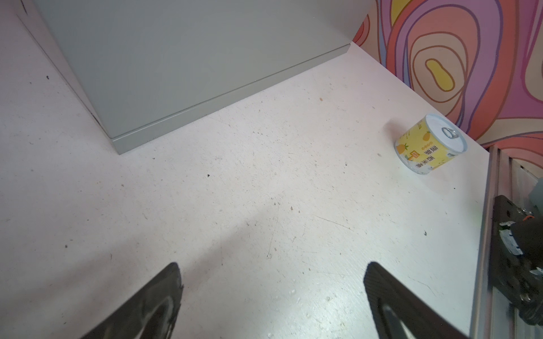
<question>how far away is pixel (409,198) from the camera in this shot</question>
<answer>28.8 centimeters</answer>
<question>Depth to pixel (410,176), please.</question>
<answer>31.5 centimeters</answer>
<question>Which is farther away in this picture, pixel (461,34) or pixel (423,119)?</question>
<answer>pixel (461,34)</answer>
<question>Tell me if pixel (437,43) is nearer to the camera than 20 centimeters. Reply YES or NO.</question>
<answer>NO</answer>
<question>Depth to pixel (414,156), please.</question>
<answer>31.1 centimeters</answer>
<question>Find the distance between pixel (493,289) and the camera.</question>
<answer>24.8 centimeters</answer>
